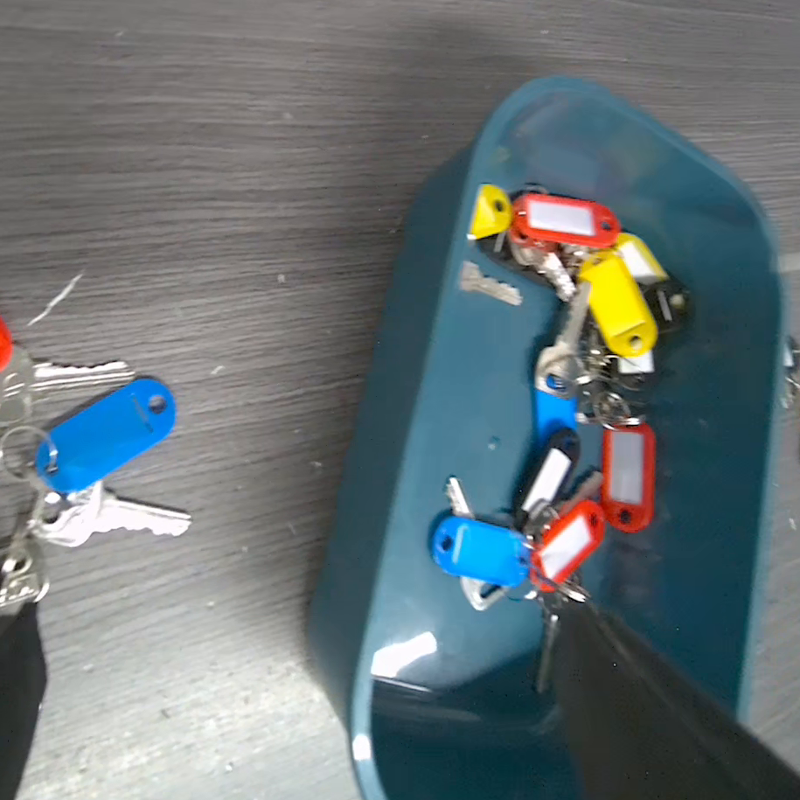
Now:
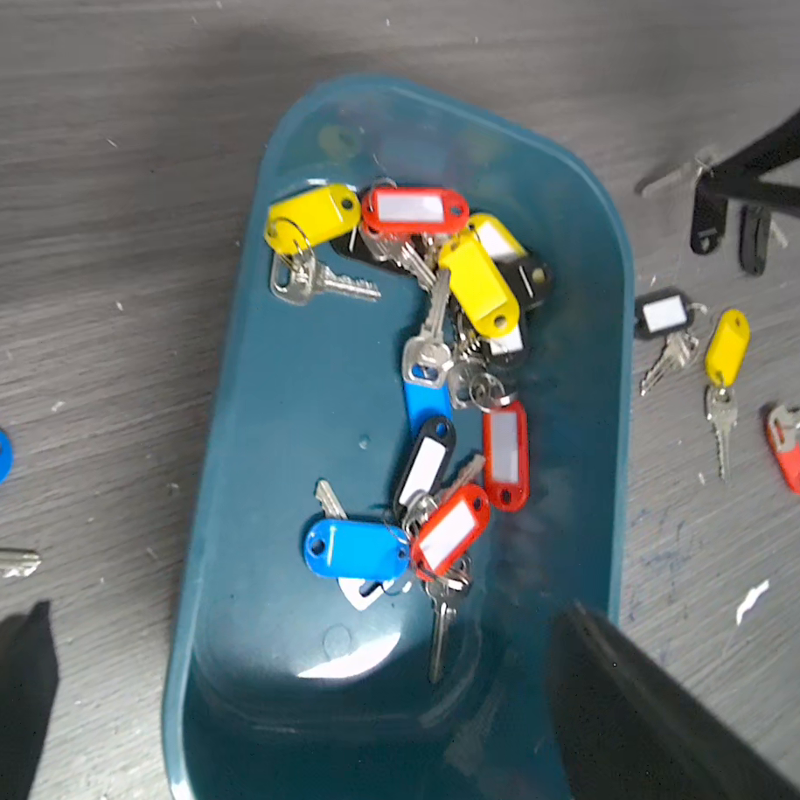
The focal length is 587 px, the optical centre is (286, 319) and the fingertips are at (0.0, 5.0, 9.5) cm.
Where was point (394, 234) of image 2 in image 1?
[541, 242]
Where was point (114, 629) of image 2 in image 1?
[252, 600]
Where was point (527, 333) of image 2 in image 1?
[658, 356]
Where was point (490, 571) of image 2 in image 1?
[603, 589]
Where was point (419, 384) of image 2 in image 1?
[550, 393]
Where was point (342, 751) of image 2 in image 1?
[457, 749]
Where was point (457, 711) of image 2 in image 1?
[560, 726]
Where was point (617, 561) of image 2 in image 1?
[755, 599]
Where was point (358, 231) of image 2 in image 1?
[506, 234]
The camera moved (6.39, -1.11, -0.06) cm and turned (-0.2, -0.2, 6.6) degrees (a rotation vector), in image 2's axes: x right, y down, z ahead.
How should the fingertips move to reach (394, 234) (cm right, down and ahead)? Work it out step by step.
Match in image 1: (541, 242)
Lens distortion: small
Without the rotation = (541, 242) rotated by (0.2, 0.2, -6.6) degrees = (533, 211)
Shift in x = 533 − 394 = 139 px
Pixels from centre = 533 − 286 = 247 px
Depth = (focal length × move right − pixels from centre × move ahead) / shift = (587 × 6.39 − 247 × (-0.06)) / 139 = (3750.93 − (-14.82)) / 139 = 3765.75 / 139 = 27.1 cm
Right of the camera ≈ 5.0 cm
Down from the camera ≈ -3.7 cm
Offset = (right, down, depth) − fingertips = (5.0, -3.7, 27.1) − (0.0, 5.0, 9.5) = (5.0, -8.7, 17.6) cm
Between the fingers? no
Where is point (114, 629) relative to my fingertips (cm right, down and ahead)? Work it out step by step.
Match in image 1: (252, 600)
Lens distortion: small
Without the rotation = (252, 600) rotated by (0.2, 0.2, -6.6) degrees = (286, 599)
Shift in x = 286 − 114 = 172 px
Pixels from centre = 286 − 286 = 0 px
Depth = (focal length × move right − pixels from centre × move ahead) / shift = (587 × 6.39 − 0 × (-0.06)) / 172 = (3750.93 − 0) / 172 = 3750.93 / 172 = 21.8 cm
Right of the camera ≈ -6.4 cm
Down from the camera ≈ 10.8 cm
Offset = (right, down, depth) − fingertips = (-6.4, 10.8, 21.8) − (0.0, 5.0, 9.5) = (-6.4, 5.8, 12.3) cm
Between the fingers? no
